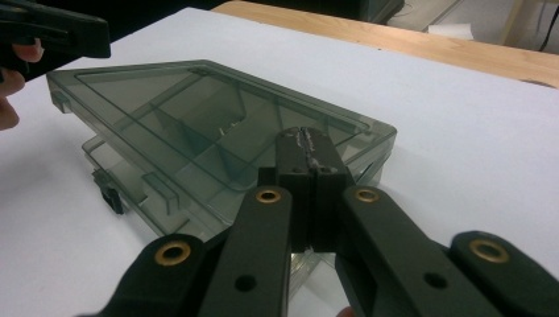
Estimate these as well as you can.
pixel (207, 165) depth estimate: 7.1 in
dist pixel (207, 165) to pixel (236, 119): 2.2 in
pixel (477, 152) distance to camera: 8.4 in
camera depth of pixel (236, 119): 8.8 in
